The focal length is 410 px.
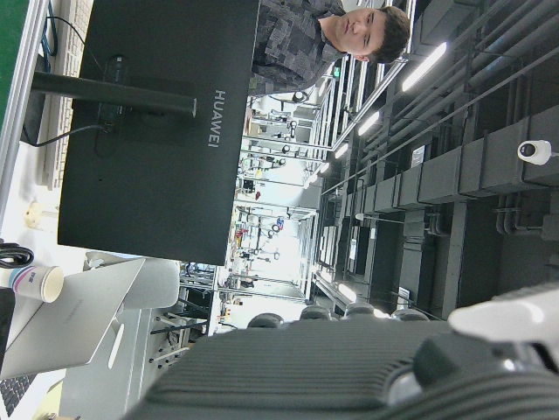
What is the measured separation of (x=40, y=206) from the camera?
2.629 feet

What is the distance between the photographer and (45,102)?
782 mm

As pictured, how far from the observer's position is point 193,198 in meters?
0.738

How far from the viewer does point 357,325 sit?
0.367 ft

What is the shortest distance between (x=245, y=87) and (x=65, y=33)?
39.2 centimetres

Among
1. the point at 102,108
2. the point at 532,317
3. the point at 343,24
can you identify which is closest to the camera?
the point at 532,317

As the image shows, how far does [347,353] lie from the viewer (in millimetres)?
97

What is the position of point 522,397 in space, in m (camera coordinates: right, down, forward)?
(0.039, 0.030, 0.065)

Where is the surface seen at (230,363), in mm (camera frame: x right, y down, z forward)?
(-12, 35, 95)

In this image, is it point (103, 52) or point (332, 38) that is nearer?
point (103, 52)

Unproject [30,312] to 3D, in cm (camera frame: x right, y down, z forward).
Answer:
(-51.4, 20.5, 82.8)

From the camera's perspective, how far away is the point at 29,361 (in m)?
0.763

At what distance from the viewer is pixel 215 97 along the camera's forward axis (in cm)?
73.9

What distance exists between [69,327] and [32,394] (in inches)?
9.23

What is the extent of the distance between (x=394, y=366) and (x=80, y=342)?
824 millimetres

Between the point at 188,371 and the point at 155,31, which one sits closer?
the point at 188,371

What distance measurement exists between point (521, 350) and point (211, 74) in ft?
2.421

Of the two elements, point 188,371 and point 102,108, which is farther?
point 102,108

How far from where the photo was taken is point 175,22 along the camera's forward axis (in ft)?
2.426

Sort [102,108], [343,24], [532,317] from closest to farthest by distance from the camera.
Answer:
[532,317], [102,108], [343,24]

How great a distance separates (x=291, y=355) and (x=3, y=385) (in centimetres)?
94.2

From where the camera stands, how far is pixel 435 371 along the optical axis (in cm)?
7.8

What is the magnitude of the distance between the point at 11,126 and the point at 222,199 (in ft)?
1.191
